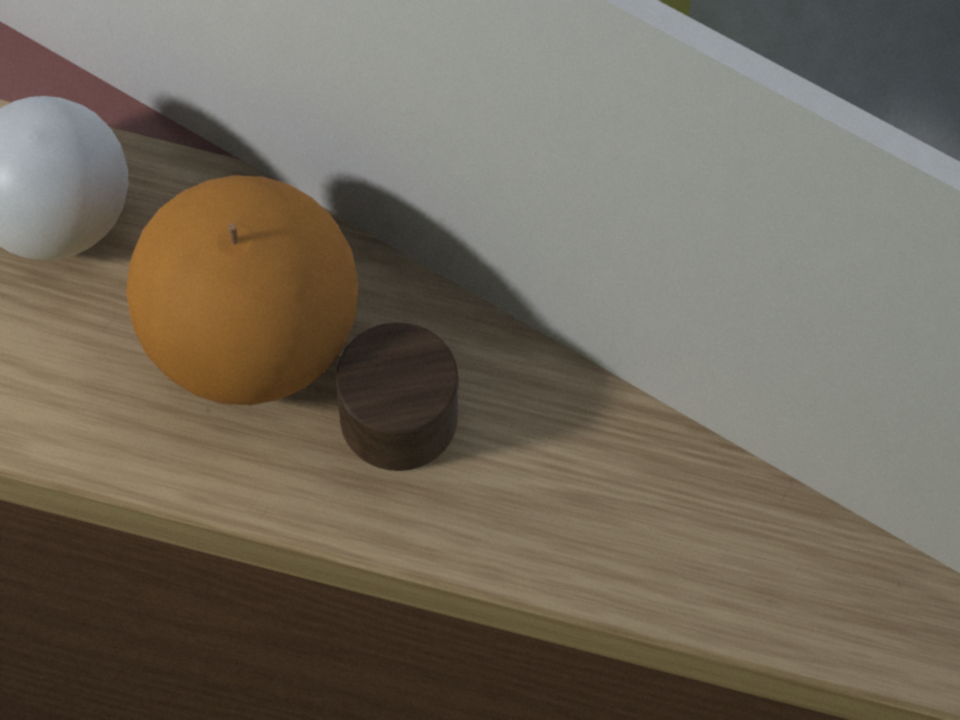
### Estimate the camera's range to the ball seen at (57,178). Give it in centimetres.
80 centimeters

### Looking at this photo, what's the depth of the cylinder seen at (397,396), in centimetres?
79 centimeters

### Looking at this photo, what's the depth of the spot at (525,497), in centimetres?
81 centimeters

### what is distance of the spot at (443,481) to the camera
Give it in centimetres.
82 centimeters

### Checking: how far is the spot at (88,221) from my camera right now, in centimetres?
82 centimeters

